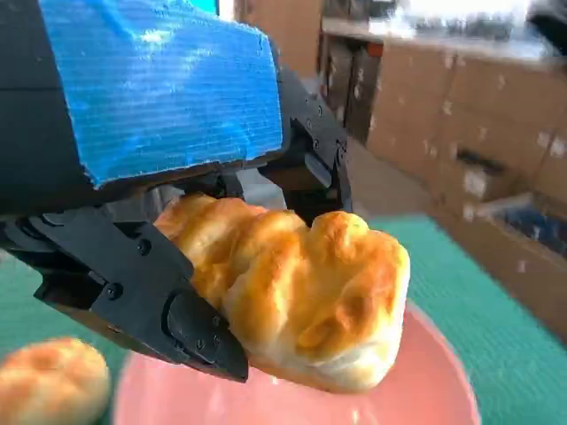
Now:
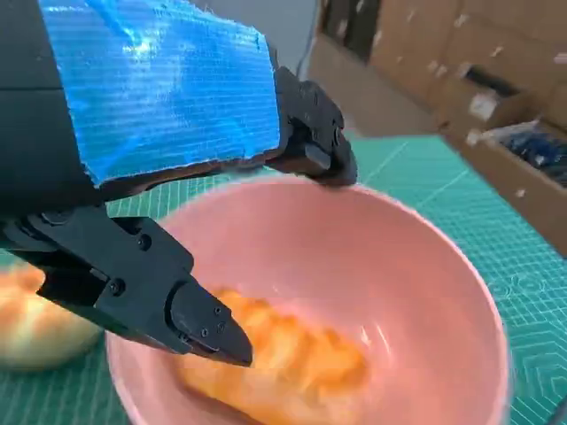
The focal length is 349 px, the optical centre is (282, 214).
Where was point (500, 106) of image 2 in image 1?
[491, 183]
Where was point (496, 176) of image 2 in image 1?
[496, 249]
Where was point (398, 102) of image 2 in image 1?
[395, 178]
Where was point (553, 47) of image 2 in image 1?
[532, 131]
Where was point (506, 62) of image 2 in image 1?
[492, 143]
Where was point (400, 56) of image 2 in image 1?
[395, 137]
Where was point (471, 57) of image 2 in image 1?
[459, 137]
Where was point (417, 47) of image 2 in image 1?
[410, 129]
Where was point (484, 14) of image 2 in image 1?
[467, 102]
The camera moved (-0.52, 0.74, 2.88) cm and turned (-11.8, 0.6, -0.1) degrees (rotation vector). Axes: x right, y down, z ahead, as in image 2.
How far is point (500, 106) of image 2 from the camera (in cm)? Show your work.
Same point in image 1: (491, 183)
Lens distortion: small
With the camera's turn undone = (491, 183) rotated by (11.8, -0.6, 0.1) degrees = (495, 109)
Parallax in x = 495 - 500 = -5 px, too small to triangulate
Depth by eye: about 151.1 cm
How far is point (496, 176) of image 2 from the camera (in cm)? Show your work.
Same point in image 1: (496, 249)
Lens distortion: small
With the camera's turn undone = (496, 249) rotated by (11.8, -0.6, 0.1) degrees = (491, 177)
Parallax in x = 491 - 496 = -5 px, too small to triangulate
Depth by eye: about 141.4 cm
